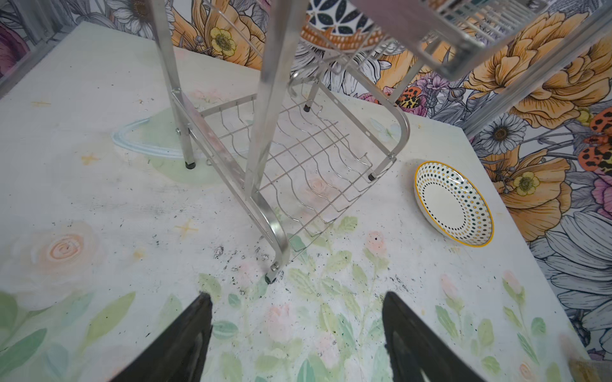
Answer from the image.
Relative to my fingertips, how far to the side is the dish rack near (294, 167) in cm? Tell me briefly. Should be 0.3 cm to the left.
gripper pushed 54 cm where it points... still short of the dish rack? no
